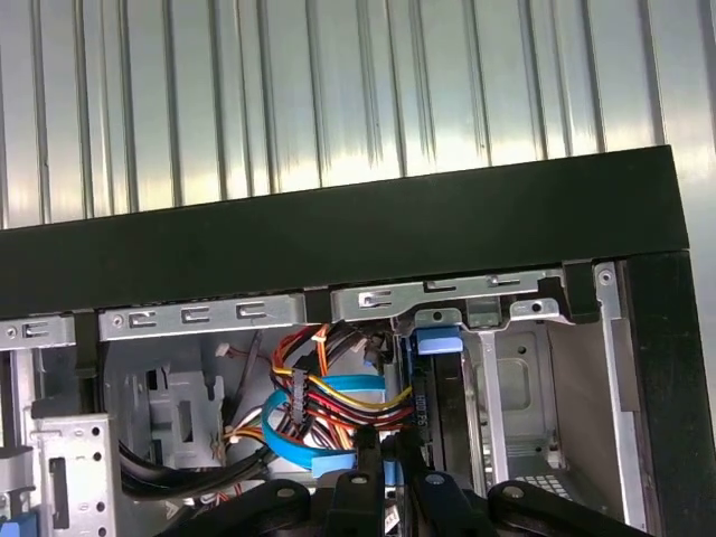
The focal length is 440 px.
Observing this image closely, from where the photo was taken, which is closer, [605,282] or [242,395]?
[605,282]

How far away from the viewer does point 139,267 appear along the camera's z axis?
169 millimetres

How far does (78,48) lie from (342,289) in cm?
36.5

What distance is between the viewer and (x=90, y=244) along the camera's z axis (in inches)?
6.77

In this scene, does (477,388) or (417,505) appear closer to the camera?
(417,505)

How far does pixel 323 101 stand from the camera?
13.50 inches

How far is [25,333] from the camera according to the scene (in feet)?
0.587

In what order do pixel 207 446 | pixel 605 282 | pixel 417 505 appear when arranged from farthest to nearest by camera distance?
pixel 207 446
pixel 605 282
pixel 417 505

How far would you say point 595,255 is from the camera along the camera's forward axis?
14.8 cm

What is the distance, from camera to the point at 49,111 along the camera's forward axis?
369mm

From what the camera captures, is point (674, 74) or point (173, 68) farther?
point (173, 68)

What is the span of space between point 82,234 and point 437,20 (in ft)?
0.968

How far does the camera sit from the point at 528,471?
0.995ft

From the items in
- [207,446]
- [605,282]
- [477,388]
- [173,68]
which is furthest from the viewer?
[173,68]

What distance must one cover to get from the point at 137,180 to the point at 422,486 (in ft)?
1.119

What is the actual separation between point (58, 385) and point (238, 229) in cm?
11.6

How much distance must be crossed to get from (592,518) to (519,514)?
0.014 metres

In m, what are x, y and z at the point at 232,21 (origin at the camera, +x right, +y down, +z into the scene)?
(-0.102, -0.204, 0.355)

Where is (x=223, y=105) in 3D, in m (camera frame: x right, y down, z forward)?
(-0.108, -0.135, 0.353)

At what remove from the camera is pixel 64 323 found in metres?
0.177

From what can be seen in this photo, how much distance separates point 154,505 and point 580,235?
0.886ft

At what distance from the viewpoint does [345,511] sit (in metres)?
0.090

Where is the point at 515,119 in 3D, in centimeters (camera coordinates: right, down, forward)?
(11.6, -11.4, 32.5)
